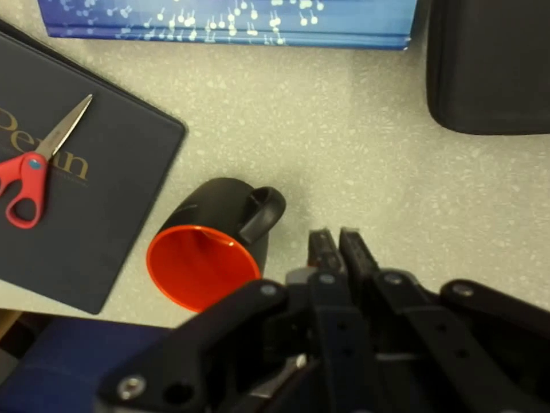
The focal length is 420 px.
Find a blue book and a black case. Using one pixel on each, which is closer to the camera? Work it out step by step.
Blue book: at (329, 23), depth ≈ 24.6 cm
Black case: at (525, 55), depth ≈ 22.1 cm
Depths: 22.1 < 24.6
Answer: black case
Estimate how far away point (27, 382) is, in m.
1.328
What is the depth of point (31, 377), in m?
1.348
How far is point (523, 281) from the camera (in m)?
0.370
